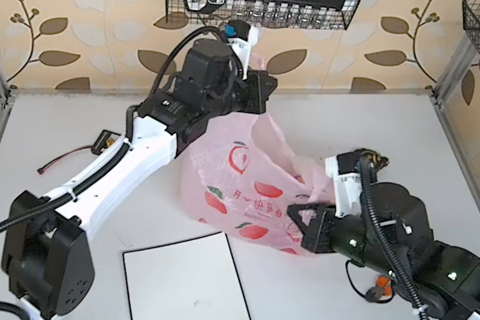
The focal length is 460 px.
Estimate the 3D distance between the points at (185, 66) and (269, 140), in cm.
28.3
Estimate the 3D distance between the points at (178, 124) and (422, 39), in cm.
81.8
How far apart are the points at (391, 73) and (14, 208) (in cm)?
104.6
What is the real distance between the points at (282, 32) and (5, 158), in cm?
74.7
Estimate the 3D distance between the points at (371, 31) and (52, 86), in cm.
83.7
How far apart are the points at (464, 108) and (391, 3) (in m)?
0.358
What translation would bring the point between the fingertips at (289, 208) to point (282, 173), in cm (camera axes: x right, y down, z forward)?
-0.2, -5.3, 5.4
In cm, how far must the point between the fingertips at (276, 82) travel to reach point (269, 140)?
11.0
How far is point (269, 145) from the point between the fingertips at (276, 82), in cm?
11.9
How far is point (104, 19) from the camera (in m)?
1.095
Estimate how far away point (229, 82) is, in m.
0.659
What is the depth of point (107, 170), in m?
0.541
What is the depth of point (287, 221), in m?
0.873
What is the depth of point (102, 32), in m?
1.122
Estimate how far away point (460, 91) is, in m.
1.201
